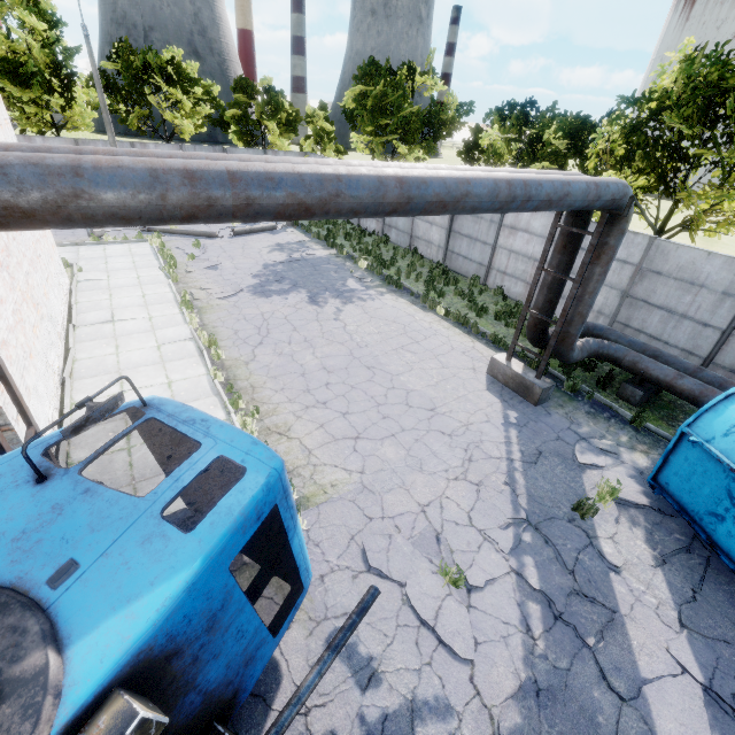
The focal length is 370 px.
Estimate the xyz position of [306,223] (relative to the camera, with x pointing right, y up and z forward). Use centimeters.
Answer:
(-417, 978, 2494)

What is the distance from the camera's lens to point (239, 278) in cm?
1553

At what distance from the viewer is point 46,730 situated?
1922mm

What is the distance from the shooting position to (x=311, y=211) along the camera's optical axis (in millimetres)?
4141

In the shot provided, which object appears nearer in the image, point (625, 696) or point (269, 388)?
point (625, 696)

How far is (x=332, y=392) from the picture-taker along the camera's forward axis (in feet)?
31.2

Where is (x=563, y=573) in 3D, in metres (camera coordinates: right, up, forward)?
(3.16, -3.32, 5.92)

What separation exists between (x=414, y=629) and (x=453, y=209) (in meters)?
5.93

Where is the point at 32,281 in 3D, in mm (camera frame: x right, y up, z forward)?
(-7971, 2037, 8750)

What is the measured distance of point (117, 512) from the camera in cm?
280

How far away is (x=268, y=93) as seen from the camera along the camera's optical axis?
29.8m

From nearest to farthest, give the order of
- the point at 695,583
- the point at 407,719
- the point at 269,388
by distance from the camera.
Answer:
the point at 407,719 < the point at 695,583 < the point at 269,388

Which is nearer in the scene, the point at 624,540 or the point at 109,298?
the point at 624,540

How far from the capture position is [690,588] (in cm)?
590

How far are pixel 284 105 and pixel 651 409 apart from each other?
107 ft

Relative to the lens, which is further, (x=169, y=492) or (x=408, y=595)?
(x=408, y=595)

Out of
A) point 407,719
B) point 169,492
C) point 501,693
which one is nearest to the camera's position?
point 169,492

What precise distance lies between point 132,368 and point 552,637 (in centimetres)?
1055

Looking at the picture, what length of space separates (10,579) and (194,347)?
29.3ft

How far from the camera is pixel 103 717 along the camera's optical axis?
209cm

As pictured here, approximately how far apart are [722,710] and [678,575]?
1759 mm

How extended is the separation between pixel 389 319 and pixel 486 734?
11.0m

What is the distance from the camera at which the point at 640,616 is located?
554cm
